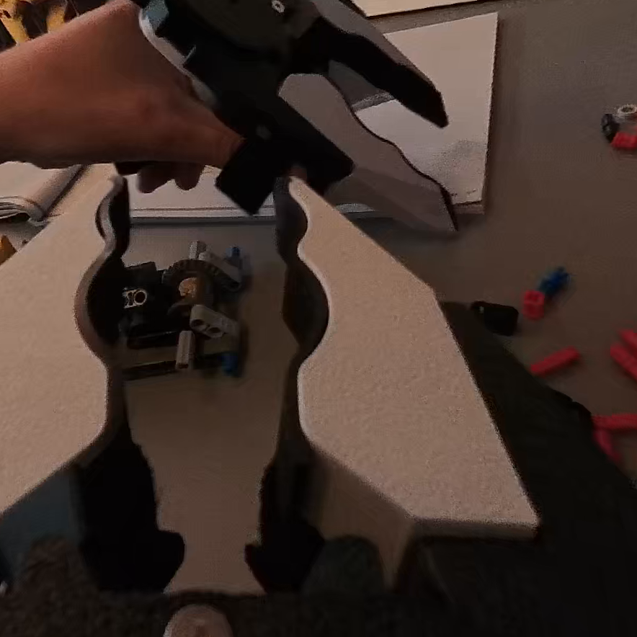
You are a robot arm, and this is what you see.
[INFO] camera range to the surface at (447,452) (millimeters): 77
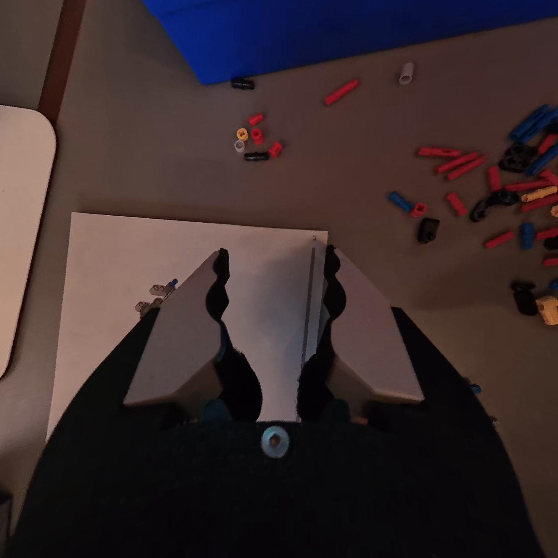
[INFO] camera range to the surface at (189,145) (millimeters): 172
